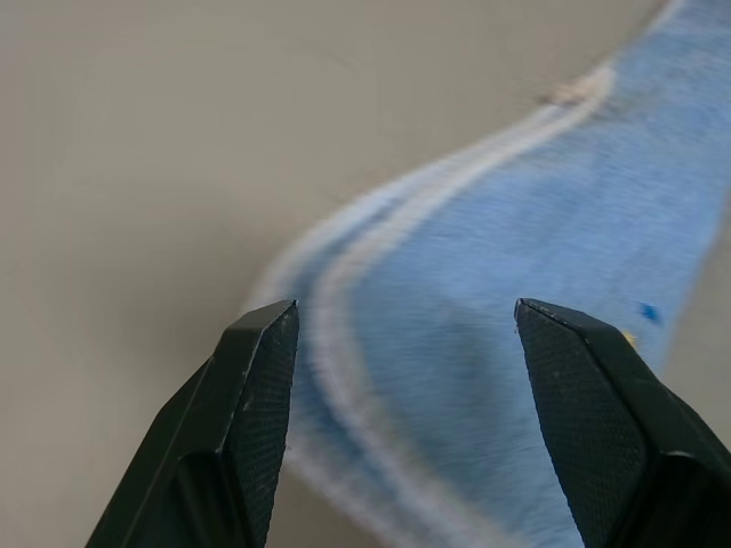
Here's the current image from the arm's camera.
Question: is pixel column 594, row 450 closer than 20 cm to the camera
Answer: Yes

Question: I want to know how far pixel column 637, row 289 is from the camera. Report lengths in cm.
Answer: 15.1

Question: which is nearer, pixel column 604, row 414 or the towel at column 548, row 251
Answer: pixel column 604, row 414

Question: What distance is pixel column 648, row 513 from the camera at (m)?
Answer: 0.061

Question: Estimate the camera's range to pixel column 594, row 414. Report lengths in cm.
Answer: 7.1

